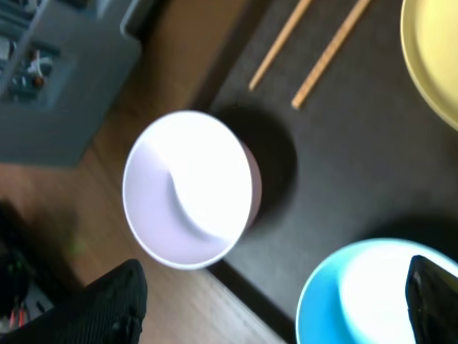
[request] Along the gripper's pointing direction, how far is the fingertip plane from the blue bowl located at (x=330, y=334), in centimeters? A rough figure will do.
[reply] 10 cm.
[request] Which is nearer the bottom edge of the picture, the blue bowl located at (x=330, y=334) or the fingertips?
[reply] The blue bowl located at (x=330, y=334).
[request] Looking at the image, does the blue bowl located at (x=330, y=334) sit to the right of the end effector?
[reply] Yes.
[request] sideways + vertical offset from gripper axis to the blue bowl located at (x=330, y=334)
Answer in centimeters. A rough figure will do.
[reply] Right 4 cm, down 14 cm.
